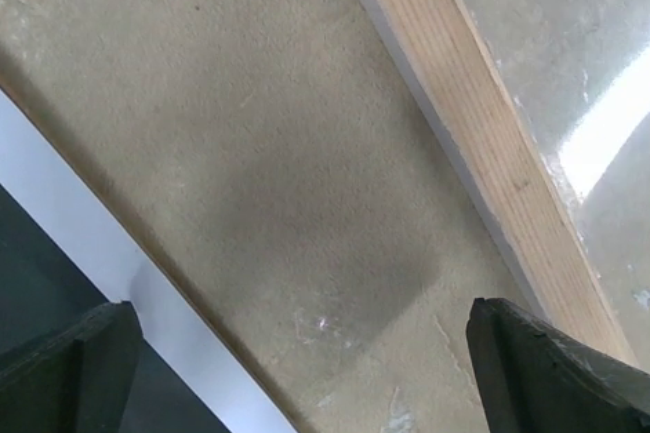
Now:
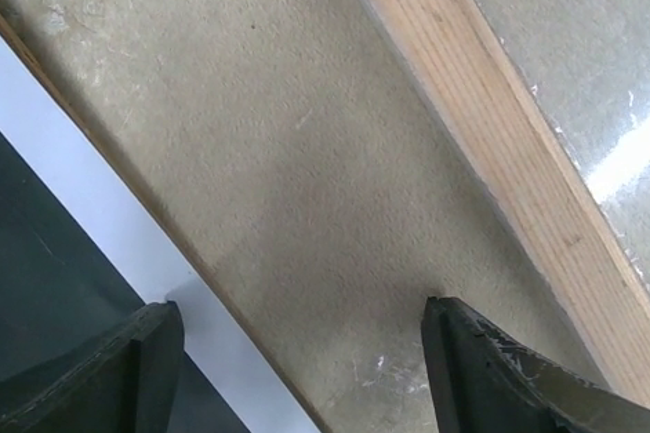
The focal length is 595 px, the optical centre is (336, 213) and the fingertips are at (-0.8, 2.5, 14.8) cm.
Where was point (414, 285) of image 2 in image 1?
[351, 251]
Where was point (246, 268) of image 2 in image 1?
[192, 239]
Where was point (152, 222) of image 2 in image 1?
[96, 200]
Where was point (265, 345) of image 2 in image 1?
[212, 310]
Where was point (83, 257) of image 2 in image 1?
[24, 236]
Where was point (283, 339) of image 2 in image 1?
[230, 304]
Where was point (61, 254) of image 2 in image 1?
[1, 234]
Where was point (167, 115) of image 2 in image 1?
[111, 93]
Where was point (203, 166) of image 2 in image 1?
[149, 143]
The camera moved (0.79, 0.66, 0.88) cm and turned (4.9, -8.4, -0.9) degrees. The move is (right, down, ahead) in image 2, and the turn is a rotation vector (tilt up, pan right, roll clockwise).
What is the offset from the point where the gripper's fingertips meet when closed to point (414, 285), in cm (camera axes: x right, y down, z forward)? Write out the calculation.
In image 1: (351, 251)
Lens distortion: small
Without the rotation = (351, 251) rotated by (-4.9, 8.4, 0.9) degrees = (439, 304)
Shift in x = 439 − 414 = 25 px
Pixels from centre = 439 − 336 = 103 px
Depth = (focal length × move right − pixels from centre × move ahead) ÷ shift = (595 × 0.79 − 103 × 0.88) ÷ 25 = (470.05 − 90.64) ÷ 25 = 379.41 ÷ 25 = 15.2 cm
Right of the camera = (x − centre x) × depth ÷ focal length = (414 − 336) × 15.2 ÷ 595 = 2.0 cm
Down from the camera = (y − centre y) × depth ÷ focal length = (285 − 213) × 15.2 ÷ 595 = 1.8 cm
Offset = (right, down, depth) − fingertips = (2.0, 1.8, 15.2) − (-0.8, 2.5, 14.8) = (2.8, -0.7, 0.4) cm
Is that point where the fingertips would close? maybe
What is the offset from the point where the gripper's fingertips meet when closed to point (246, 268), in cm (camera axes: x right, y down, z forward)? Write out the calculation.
In image 1: (192, 239)
Lens distortion: small
Without the rotation = (192, 239) rotated by (-4.9, 8.4, 0.9) degrees = (280, 288)
Shift in x = 280 − 246 = 34 px
Pixels from centre = 280 − 336 = -56 px
Depth = (focal length × move right − pixels from centre × move ahead) ÷ shift = (595 × 0.79 − (-56) × 0.88) ÷ 34 = (470.05 − (-49.28)) ÷ 34 = 519.33 ÷ 34 = 15.3 cm
Right of the camera = (x − centre x) × depth ÷ focal length = (246 − 336) × 15.3 ÷ 595 = -2.3 cm
Down from the camera = (y − centre y) × depth ÷ focal length = (268 − 213) × 15.3 ÷ 595 = 1.4 cm
Offset = (right, down, depth) − fingertips = (-2.3, 1.4, 15.3) − (-0.8, 2.5, 14.8) = (-1.5, -1.1, 0.5) cm
Is that point where the fingertips would close? maybe
